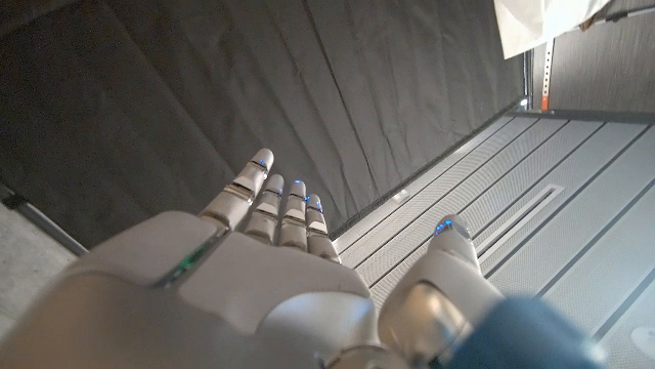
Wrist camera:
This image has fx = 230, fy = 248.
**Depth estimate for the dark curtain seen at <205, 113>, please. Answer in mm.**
~560 mm

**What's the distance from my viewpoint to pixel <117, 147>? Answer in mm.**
~516 mm

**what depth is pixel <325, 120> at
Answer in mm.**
~681 mm

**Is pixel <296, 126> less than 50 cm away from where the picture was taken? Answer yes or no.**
no

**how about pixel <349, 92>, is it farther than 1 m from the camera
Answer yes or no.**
no

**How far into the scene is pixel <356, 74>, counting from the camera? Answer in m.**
~0.676 m

